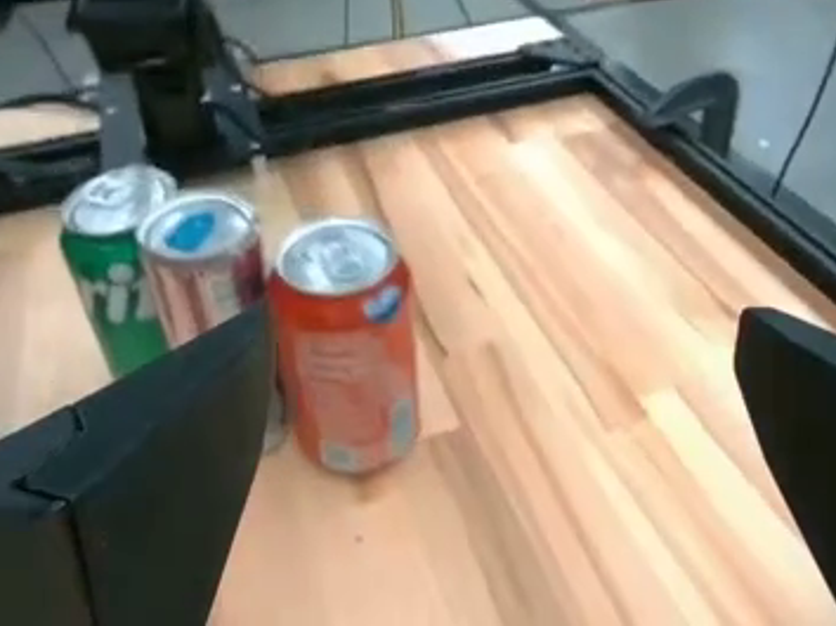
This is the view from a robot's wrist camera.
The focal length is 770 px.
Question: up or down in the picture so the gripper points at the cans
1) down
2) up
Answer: 1) down

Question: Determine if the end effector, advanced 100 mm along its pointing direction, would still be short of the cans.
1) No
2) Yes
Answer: 2) Yes

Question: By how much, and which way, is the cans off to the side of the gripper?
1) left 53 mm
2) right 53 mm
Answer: 1) left 53 mm

